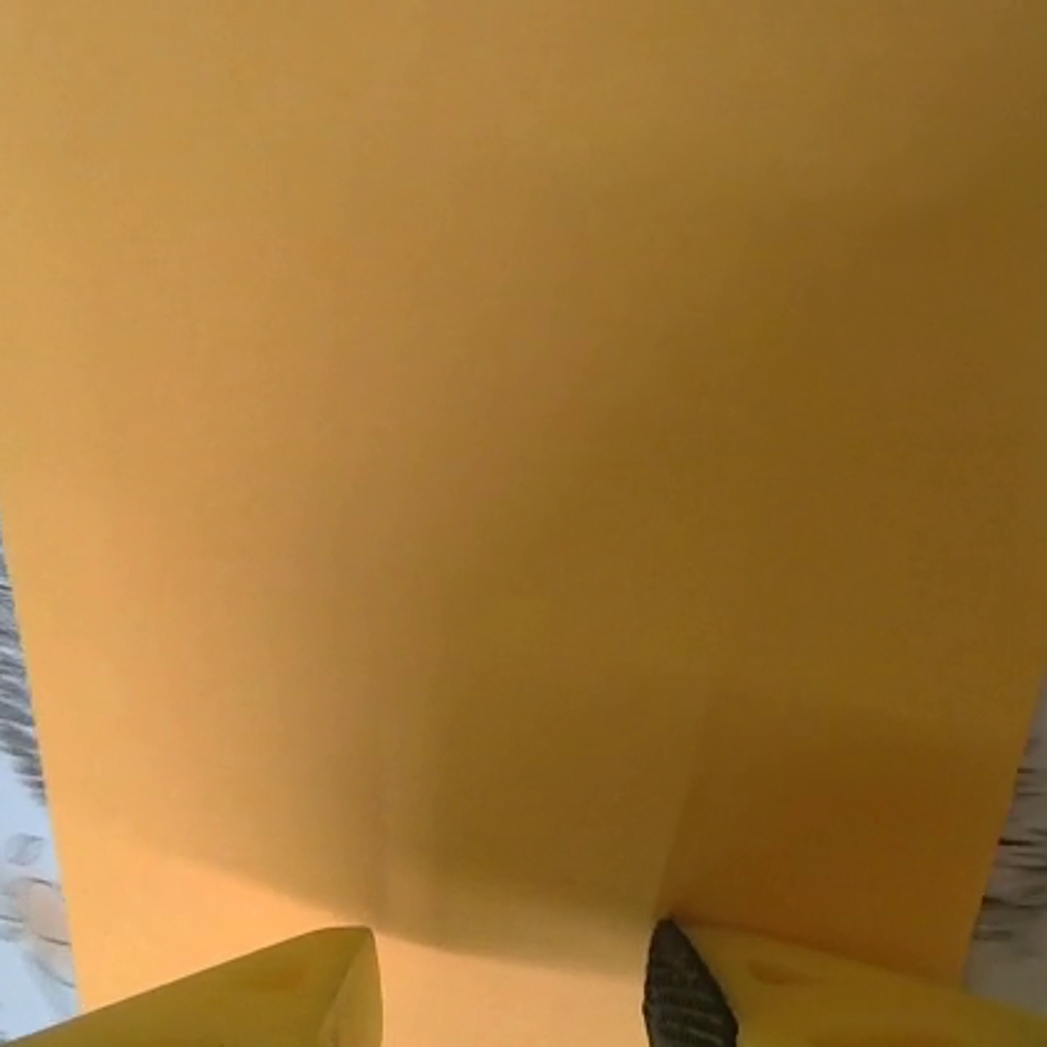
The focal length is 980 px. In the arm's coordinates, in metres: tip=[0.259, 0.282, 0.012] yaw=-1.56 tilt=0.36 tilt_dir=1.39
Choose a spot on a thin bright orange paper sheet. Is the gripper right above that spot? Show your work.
Thin bright orange paper sheet: pixel (545, 421)
Spot straight below the gripper: (537, 949)
Error right in the picture ≈ 0.001 m
Error up in the picture ≈ 0.052 m
Picture right, in the arm's axes = (cos(yaw), sin(yaw)) = (cos(-1.56), sin(-1.56)) = (0.011, -1.000)
Picture up, in the arm's axes = (-sin(yaw), cos(yaw)) = (1.000, 0.011)
Move = error right × picture right + error up × picture up = 0.001 × (0.011, -1.000) + 0.052 × (1.000, 0.011) = (0.052, 0.000) m
New position = tip + move = (0.259, 0.282) + (0.052, 0.000) = (0.311, 0.282) m
Length of the move = √(0.052² + 0.000²) = 0.052 m
Lined up (within 0.02 m)? 0.052 ≥ 0.02, so no
